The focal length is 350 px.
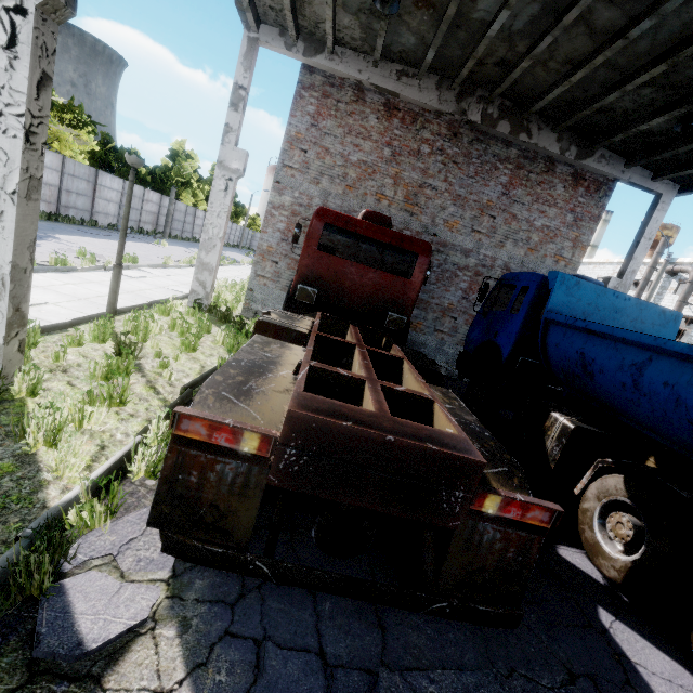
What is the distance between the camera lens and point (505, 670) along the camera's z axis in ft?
9.07

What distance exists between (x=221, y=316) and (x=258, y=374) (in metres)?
7.53

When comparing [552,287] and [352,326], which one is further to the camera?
[552,287]

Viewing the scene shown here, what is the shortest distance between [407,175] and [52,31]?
9187 mm

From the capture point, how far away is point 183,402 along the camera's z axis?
16.6ft

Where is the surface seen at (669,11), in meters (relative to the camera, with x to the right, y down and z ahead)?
(5.35, -5.55, 5.74)

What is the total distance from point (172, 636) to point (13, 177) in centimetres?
461

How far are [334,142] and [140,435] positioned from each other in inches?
399

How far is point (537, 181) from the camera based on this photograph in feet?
36.6

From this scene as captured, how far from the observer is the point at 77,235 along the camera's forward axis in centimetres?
1781

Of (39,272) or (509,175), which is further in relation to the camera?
(509,175)

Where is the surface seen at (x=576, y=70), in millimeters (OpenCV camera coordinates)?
(5152, -6170, 7758)

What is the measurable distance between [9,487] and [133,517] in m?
1.10

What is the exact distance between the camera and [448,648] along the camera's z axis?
2803 millimetres

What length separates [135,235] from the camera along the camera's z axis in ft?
88.4

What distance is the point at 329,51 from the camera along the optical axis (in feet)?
30.6

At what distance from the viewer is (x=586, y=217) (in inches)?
452

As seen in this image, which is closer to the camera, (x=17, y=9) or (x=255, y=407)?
(x=255, y=407)

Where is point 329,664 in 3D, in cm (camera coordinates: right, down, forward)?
(-12, 222, 243)

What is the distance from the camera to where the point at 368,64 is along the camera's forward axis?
957 centimetres

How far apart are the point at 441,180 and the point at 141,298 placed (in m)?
9.83

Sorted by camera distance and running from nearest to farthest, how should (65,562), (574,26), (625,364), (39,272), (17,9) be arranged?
(65,562)
(17,9)
(625,364)
(574,26)
(39,272)

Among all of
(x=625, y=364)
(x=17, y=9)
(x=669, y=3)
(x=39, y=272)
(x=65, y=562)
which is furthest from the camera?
(x=39, y=272)
